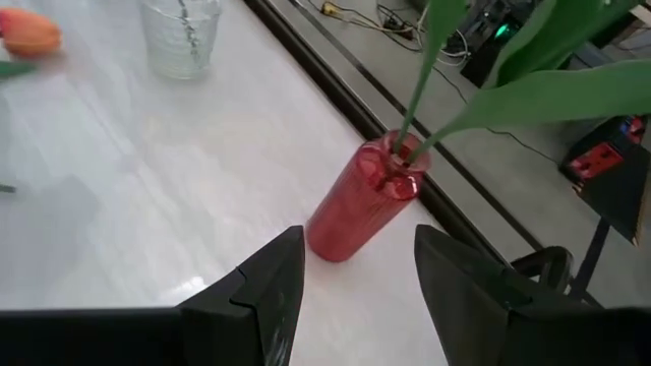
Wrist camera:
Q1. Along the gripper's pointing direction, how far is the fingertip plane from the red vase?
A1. 10.7 centimeters

